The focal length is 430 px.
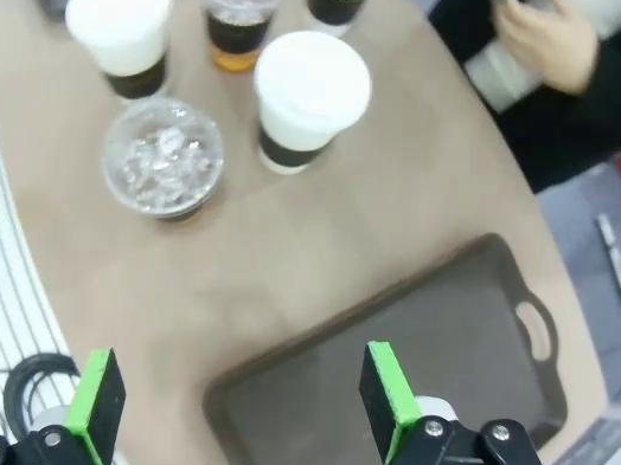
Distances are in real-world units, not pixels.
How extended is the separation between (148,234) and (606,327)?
6.696 ft

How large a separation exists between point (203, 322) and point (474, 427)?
0.342 meters

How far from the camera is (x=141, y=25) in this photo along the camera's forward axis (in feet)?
0.972

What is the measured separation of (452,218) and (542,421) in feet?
1.002

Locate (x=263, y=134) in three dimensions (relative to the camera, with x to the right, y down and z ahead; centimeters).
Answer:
(-4.3, -9.1, 39.2)

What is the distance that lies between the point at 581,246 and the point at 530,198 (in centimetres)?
149.5

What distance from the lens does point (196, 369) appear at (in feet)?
1.347

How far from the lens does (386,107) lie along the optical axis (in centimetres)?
50.8

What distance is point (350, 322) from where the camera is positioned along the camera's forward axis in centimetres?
43.8

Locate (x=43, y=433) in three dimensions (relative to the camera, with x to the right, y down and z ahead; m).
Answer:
(-0.059, 0.046, 0.076)

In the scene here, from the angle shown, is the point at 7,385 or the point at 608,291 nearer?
the point at 7,385

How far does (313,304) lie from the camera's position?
44.7cm

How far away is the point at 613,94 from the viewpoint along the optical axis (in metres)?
0.380

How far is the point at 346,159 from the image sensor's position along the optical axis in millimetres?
484

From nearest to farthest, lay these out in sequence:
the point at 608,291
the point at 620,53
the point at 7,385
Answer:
the point at 620,53 < the point at 7,385 < the point at 608,291

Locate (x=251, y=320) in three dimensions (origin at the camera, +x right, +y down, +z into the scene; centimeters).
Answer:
(-5.9, 9.0, 43.1)

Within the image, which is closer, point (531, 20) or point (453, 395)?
point (531, 20)

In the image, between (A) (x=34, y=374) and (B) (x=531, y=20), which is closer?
(B) (x=531, y=20)

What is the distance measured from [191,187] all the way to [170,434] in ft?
0.878

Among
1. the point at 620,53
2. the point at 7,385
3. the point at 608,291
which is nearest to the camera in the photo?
the point at 620,53

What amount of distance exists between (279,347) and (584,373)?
443 mm

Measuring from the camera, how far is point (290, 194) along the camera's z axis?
1.520ft

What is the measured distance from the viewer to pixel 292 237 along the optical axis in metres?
0.455
